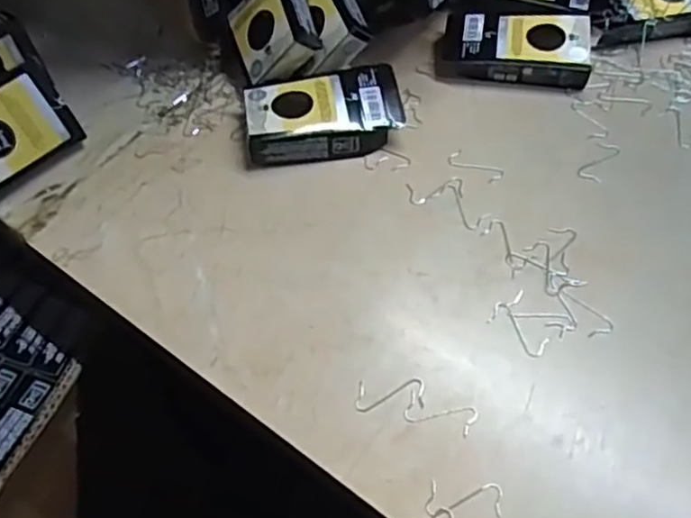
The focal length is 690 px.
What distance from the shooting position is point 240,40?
473mm

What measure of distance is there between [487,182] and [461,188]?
1.7 centimetres

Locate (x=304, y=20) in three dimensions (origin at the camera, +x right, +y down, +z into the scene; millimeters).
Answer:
(-26, -153, 445)

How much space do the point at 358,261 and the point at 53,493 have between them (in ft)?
0.819

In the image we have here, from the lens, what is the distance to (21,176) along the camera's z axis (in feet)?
1.421

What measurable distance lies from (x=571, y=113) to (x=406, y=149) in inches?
4.47

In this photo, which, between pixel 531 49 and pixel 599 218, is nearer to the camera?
pixel 599 218

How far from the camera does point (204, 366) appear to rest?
0.366 m

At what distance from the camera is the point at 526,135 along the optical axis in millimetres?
443

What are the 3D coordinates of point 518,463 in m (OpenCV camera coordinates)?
(0.083, 0.098, 0.327)

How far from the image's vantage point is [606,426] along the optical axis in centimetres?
33.4

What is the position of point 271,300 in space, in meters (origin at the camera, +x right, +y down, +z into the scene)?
(-0.041, 0.023, 0.388)

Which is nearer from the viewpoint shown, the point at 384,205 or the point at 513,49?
the point at 384,205

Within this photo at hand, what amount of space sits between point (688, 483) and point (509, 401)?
0.292 feet

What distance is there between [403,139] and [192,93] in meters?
0.153

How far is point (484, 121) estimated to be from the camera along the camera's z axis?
454 mm

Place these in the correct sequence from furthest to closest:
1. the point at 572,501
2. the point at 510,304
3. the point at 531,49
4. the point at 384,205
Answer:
the point at 531,49 > the point at 384,205 > the point at 510,304 > the point at 572,501

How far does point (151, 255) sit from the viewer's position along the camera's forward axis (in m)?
0.409

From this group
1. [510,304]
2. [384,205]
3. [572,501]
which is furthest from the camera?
[384,205]

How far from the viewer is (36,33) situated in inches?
20.01

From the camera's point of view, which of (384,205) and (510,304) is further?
(384,205)

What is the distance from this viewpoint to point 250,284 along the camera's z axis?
39.5 centimetres

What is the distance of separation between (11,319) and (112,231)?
98 millimetres
